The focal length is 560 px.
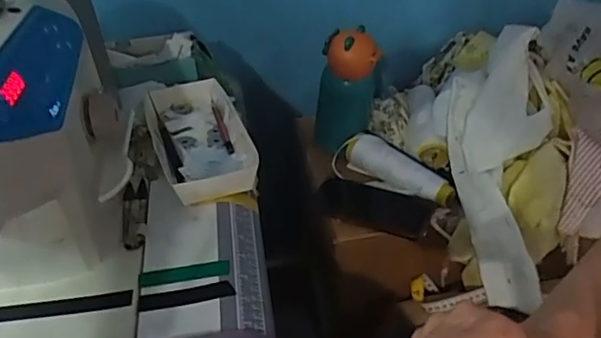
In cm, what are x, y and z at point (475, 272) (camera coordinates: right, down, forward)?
(25.1, 14.9, 81.2)

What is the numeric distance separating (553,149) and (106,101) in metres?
0.583

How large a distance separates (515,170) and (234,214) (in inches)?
16.75

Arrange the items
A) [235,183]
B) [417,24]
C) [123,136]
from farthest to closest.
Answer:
[417,24], [235,183], [123,136]

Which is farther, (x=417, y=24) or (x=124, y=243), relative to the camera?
(x=417, y=24)

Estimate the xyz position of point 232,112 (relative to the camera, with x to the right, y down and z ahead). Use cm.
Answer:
(-7.9, -6.5, 65.4)

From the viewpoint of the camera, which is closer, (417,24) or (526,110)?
(526,110)

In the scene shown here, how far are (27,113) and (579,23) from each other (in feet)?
2.255

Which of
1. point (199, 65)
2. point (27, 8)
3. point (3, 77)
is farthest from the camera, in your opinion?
point (199, 65)

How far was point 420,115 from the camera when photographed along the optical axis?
0.909 m

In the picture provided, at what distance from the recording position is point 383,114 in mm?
959

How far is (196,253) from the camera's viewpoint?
0.517 metres

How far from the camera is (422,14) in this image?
45.24 inches

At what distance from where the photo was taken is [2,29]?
0.398 m

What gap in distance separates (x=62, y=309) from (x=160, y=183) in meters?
0.178

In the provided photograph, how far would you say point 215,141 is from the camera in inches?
25.70

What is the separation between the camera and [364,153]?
88.8cm

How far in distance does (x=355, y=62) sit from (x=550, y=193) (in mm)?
324

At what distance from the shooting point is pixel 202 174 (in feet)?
1.978

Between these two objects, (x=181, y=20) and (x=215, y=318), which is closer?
(x=215, y=318)

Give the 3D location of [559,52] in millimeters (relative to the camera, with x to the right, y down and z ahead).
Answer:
(358, -160, 778)

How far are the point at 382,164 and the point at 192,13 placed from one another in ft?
1.352

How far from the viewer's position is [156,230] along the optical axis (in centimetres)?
54.1
